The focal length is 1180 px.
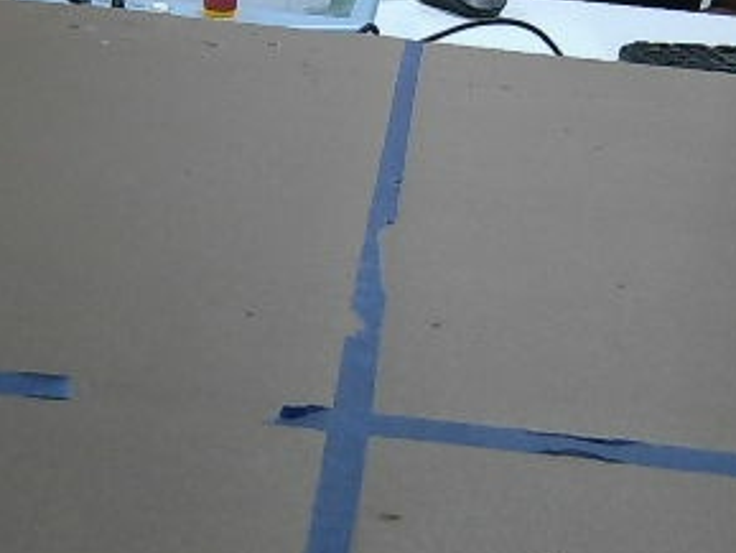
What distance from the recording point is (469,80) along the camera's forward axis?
59.5cm

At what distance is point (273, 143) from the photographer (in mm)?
481

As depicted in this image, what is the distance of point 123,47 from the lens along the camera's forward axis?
0.594 m

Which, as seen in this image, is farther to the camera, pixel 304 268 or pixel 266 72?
pixel 266 72

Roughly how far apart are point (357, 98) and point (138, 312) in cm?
23.9

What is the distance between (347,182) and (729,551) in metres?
0.229

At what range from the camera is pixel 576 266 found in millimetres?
399

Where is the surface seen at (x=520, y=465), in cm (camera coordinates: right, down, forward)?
(3.7, 4.6, 28.7)

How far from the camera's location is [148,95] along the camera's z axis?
52.5 centimetres

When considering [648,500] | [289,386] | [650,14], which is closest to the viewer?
[648,500]

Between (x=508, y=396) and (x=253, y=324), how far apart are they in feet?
0.252

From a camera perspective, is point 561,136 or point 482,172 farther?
point 561,136

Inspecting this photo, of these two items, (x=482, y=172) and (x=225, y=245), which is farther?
(x=482, y=172)

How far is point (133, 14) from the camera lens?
2.141 ft

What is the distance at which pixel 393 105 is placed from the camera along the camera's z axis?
0.547 metres

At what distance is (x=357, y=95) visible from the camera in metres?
0.555

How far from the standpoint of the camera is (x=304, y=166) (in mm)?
463

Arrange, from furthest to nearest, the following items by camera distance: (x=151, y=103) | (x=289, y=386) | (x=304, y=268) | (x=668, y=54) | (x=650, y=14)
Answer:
(x=650, y=14) → (x=668, y=54) → (x=151, y=103) → (x=304, y=268) → (x=289, y=386)

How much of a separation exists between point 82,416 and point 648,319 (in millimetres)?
176

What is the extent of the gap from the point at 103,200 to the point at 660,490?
0.222 metres

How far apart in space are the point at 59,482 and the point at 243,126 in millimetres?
262

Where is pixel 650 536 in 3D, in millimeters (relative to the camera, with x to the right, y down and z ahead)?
(64, 59, 265)

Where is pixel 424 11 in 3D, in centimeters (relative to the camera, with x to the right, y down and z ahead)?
(5.8, -27.3, 121.3)
